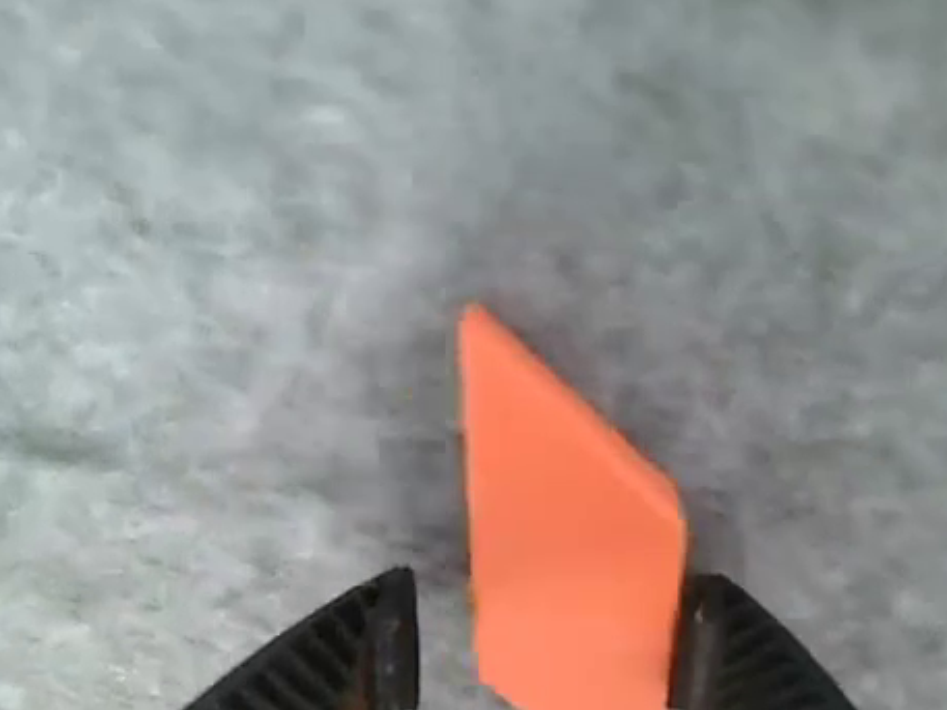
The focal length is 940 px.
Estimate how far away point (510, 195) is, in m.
0.106
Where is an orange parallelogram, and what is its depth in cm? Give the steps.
Position in the image: (577, 524)
Edges: (470, 563), (683, 555)
Size in pixels = √((683 - 470)² + (563 - 555)²) = 213 px
True size ≈ 2.7 cm
Distance from the camera = focal length × true size / size in pixels = 940 × 2.7 / 213 = 11.9 cm
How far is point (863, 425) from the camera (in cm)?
11.6
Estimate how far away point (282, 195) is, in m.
0.107
